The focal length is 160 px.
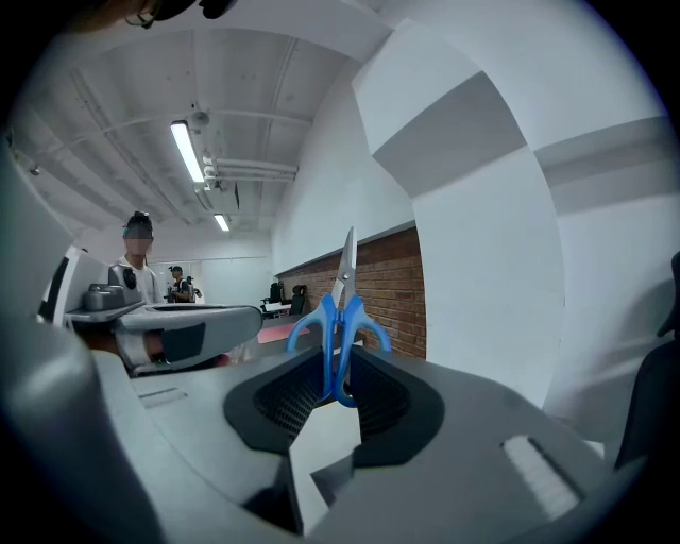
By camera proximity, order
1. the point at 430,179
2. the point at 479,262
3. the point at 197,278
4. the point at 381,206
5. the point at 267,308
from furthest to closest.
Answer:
1. the point at 197,278
2. the point at 267,308
3. the point at 381,206
4. the point at 430,179
5. the point at 479,262

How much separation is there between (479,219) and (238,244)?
5771 millimetres

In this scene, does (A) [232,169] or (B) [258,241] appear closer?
(A) [232,169]

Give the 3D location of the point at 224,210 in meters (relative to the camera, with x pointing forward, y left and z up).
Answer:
(2.929, 2.488, 1.256)

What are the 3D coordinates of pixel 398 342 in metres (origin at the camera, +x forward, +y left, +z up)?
(0.871, -0.353, -0.440)

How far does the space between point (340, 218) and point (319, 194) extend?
50.5 cm

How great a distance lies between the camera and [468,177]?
34.9 centimetres

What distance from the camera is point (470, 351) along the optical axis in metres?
0.367

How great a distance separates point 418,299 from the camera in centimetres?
75.5

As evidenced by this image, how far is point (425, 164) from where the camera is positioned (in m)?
0.406

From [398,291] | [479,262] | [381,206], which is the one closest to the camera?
[479,262]

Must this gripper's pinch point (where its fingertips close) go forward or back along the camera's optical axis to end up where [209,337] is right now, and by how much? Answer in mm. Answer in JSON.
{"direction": "back", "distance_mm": 23}

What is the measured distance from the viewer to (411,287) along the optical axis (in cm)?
78.9

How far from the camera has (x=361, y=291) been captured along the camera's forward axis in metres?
1.185

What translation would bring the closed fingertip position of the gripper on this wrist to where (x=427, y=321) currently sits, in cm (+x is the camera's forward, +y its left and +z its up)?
(40.1, -31.7, -13.2)

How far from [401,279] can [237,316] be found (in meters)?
0.855

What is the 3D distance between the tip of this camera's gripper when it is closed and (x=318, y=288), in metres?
1.935

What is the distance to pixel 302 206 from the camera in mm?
1921

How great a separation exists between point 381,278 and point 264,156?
2.591 metres

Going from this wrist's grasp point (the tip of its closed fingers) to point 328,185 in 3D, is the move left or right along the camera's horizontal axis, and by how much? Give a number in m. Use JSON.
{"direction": "left", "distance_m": 0.081}

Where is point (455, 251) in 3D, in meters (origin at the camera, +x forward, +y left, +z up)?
(0.416, -0.345, 0.052)

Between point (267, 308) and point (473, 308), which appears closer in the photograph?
point (473, 308)

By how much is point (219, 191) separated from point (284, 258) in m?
1.764

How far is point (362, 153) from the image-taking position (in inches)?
32.41

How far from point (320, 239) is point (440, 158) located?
1.193 metres

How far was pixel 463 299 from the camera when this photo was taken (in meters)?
0.396

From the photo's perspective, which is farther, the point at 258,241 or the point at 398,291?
the point at 258,241
